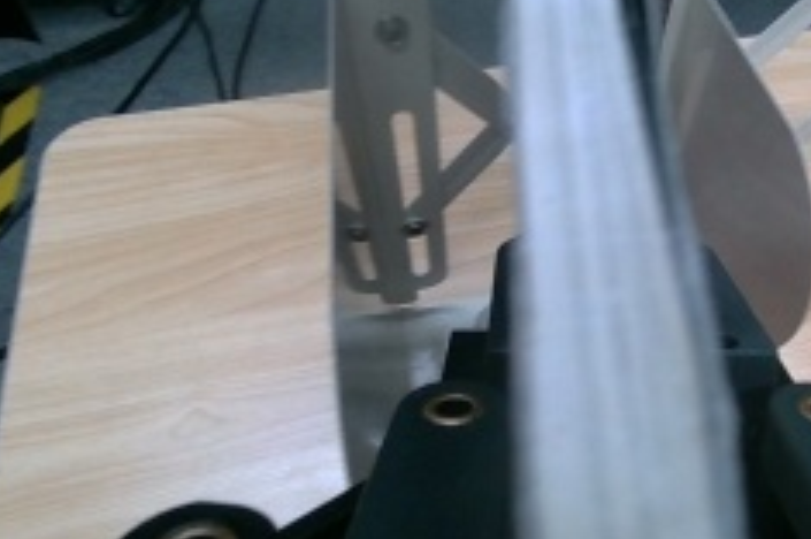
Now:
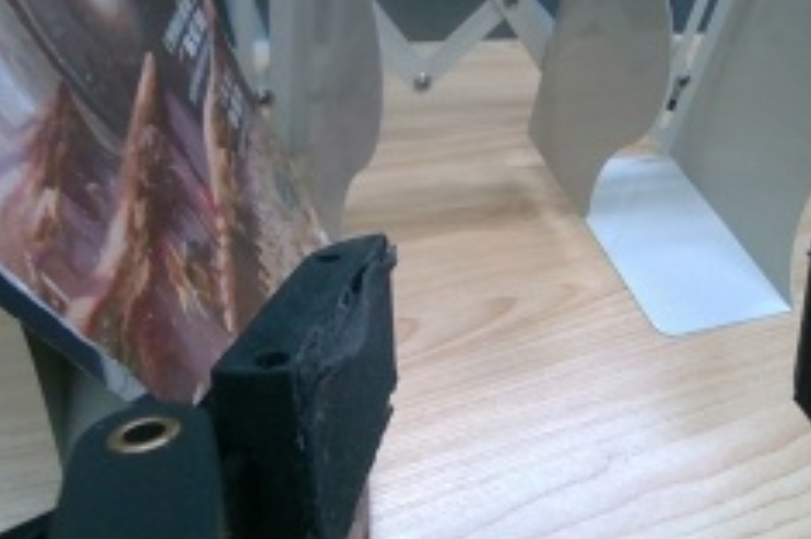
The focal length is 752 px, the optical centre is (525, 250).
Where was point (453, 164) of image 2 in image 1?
hidden
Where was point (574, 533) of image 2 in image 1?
out of view
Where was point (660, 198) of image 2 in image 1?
out of view
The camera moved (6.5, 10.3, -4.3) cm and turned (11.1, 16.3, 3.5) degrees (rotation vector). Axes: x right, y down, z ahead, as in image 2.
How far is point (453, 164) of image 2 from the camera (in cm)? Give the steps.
In image 1: hidden, so can't triangulate
Depth by eye ≈ 42.5 cm
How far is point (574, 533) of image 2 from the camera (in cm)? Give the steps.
In image 1: out of view, so can't triangulate
Depth by eye ≈ 27.9 cm
